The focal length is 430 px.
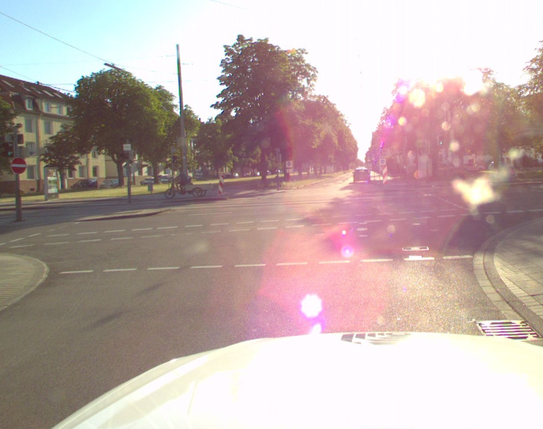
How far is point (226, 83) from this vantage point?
4051 centimetres

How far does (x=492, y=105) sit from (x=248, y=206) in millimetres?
22517

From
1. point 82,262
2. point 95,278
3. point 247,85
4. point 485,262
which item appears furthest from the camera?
point 247,85

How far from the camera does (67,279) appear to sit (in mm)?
7352

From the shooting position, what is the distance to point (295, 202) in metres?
18.8

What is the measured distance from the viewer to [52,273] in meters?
8.09

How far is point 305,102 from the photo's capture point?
1826 inches

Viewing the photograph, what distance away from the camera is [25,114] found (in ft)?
226

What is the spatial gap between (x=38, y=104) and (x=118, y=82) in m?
16.0

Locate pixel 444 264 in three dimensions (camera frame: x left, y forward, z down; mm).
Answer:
(-2688, 6403, 790)

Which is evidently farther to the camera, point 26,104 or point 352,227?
point 26,104

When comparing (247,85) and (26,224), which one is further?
(247,85)

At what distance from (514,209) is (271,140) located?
1221 inches

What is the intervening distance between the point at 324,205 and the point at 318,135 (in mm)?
44821

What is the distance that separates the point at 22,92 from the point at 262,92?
4696 cm

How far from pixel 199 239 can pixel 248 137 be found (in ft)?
91.6

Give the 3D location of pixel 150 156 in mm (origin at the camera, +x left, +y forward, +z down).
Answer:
(17417, 71190, -9039)

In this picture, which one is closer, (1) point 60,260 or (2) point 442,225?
(1) point 60,260

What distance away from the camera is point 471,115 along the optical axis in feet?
94.6

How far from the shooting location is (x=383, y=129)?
44.6 m

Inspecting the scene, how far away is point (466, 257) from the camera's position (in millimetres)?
6650

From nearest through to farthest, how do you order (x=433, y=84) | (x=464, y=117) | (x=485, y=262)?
1. (x=485, y=262)
2. (x=464, y=117)
3. (x=433, y=84)

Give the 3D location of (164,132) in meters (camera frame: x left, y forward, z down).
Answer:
(15.76, 71.93, -12.78)
